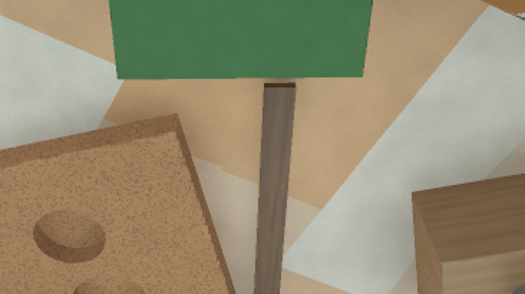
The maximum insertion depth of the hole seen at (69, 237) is 1 cm.
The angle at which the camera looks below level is 55 deg.
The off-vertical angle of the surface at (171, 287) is 90 deg.
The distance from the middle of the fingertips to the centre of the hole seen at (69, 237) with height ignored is 11 cm.
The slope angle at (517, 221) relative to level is 90 deg.
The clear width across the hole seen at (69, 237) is 3 cm.
